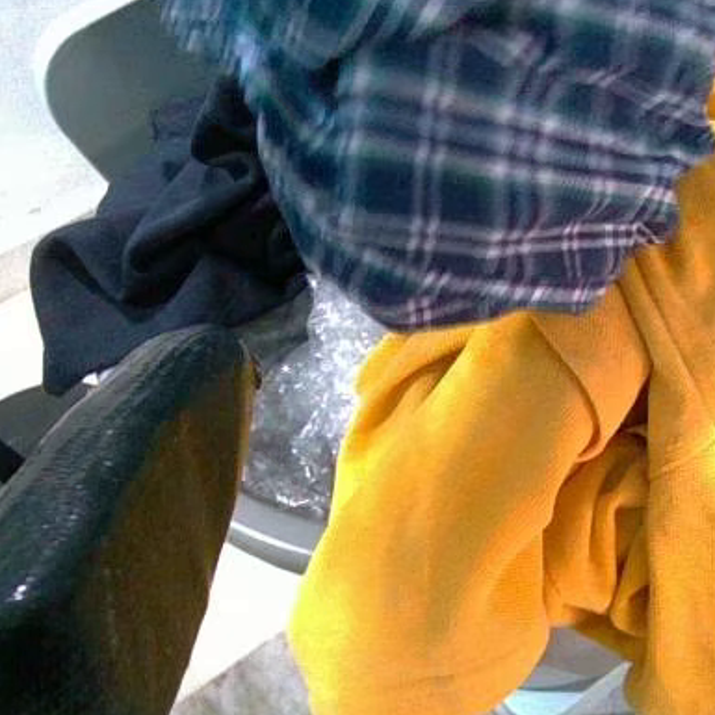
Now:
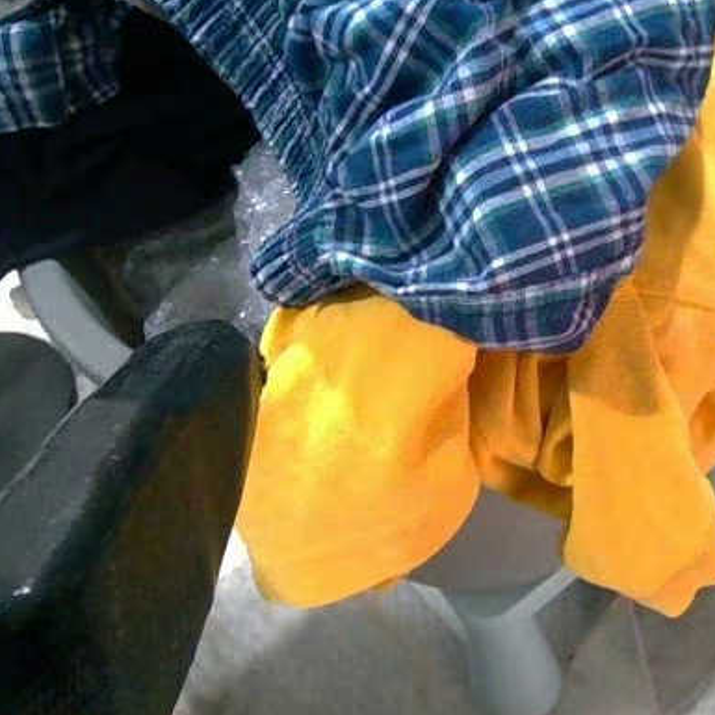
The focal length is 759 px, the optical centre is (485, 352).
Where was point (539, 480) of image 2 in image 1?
[611, 626]
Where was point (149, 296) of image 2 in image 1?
hidden
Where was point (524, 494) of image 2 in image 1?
[593, 630]
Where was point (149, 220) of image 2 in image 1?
[222, 321]
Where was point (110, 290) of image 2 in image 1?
hidden
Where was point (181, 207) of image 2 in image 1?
[253, 308]
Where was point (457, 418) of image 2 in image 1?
[531, 568]
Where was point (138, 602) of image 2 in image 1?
on the gripper
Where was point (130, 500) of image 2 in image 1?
on the gripper
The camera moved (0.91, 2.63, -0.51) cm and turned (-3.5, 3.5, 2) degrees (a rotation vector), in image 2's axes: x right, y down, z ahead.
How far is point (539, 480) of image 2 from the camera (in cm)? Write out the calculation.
Same point in image 1: (611, 626)
Lens distortion: small
Corrected for the turn = (611, 626) rotated by (3.5, -3.5, -2) degrees = (570, 569)
Shift in y = 569 - 480 = 89 px
Pixels from centre = 569 - 352 = 217 px
Depth = (focal length * move down - pixels from centre * move ahead) / shift = (759 * 2.63 - 217 * (-0.51)) / 89 = (1996.17 - (-110.67)) / 89 = 2106.84 / 89 = 23.7 cm
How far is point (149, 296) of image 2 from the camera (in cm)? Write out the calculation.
Same point in image 1: hidden, so can't triangulate
Depth by eye: about 30.2 cm
